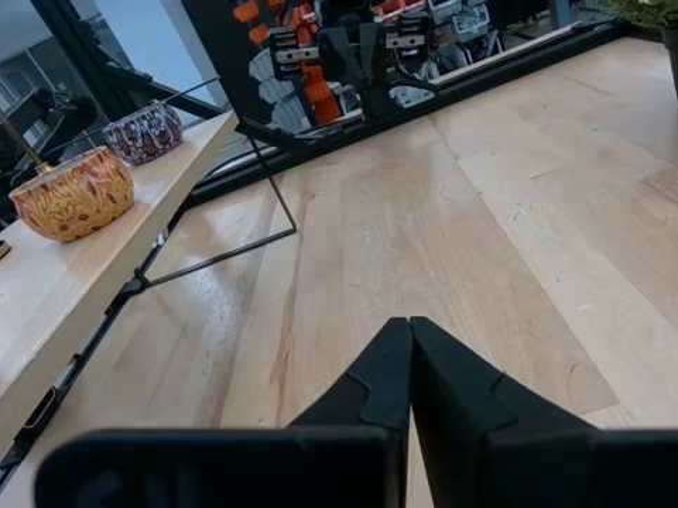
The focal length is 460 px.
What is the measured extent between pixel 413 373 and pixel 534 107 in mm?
555

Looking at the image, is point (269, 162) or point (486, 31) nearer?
point (269, 162)

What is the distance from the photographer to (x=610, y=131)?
0.425 metres

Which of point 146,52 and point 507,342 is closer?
point 507,342

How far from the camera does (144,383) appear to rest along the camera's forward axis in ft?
1.298

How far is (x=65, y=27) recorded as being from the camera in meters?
0.633

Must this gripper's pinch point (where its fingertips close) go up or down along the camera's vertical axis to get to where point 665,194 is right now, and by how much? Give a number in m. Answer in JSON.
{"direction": "up", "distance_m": 0.063}

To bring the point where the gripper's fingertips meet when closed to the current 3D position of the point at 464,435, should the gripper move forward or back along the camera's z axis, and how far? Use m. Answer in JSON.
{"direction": "back", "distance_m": 0.046}

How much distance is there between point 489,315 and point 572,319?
51 millimetres

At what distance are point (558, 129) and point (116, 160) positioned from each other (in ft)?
1.391

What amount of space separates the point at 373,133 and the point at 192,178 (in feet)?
1.514

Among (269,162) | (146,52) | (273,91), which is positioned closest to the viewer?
(269,162)

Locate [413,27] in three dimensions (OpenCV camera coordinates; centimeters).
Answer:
(8.7, -26.3, 52.3)

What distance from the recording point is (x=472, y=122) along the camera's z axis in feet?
1.943

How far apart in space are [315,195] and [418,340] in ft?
1.721

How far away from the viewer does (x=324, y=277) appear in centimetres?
41.9

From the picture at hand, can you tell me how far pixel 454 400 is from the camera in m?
0.066

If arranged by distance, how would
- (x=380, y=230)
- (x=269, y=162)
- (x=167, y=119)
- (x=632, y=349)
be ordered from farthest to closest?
1. (x=269, y=162)
2. (x=380, y=230)
3. (x=167, y=119)
4. (x=632, y=349)

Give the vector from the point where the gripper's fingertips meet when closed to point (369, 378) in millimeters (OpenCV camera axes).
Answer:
(-12, 1, -37)

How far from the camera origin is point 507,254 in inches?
13.30

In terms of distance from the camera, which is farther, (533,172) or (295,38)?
(295,38)

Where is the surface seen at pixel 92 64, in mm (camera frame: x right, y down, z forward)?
(-347, -269, 658)

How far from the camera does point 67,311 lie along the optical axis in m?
0.179

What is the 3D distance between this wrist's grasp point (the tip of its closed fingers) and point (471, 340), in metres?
0.191

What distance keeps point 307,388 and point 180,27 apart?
4782 millimetres

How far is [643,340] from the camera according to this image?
23.4 centimetres

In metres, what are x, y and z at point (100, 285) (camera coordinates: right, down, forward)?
(-0.098, 0.013, 0.193)
